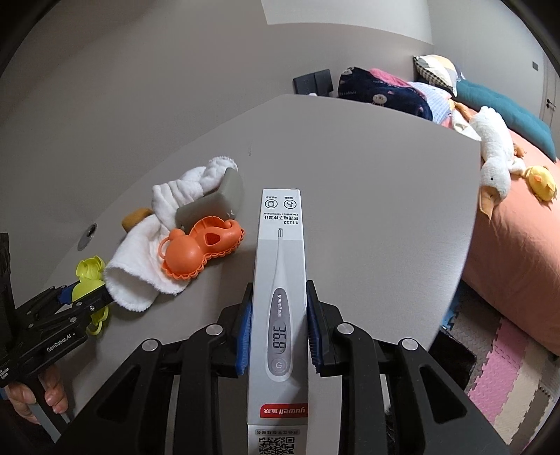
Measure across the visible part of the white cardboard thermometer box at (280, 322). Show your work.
Real span ≈ 2.5 cm
Endpoints: (251, 322), (306, 322)
Span in the image = 306 - 251 = 55 px
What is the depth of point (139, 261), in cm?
14.3
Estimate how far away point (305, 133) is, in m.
0.31
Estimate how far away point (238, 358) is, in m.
0.07
